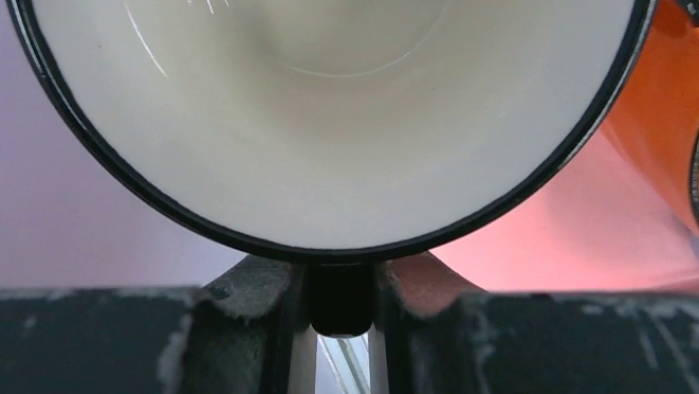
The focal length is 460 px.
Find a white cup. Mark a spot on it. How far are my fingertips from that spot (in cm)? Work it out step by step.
Where the fingertips would meet: at (342, 203), depth: about 14.9 cm
White cup: at (333, 59), depth: about 13.2 cm
Forward = object depth - fingertip depth = 13.2 - 14.9 = -1.7 cm
Right of the fingertips: about -0.2 cm
Down from the fingertips: about -4.3 cm
Total distance = sqrt(forward^2 + right^2 + down^2) = sqrt((-1.7)^2 + (-0.2)^2 + (-4.3)^2) = 4.6 cm
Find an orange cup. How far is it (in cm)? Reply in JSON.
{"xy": [698, 122], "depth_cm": 10.8}
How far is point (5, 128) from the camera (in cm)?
22.0
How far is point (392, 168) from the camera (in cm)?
9.2
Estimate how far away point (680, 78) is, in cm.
11.6
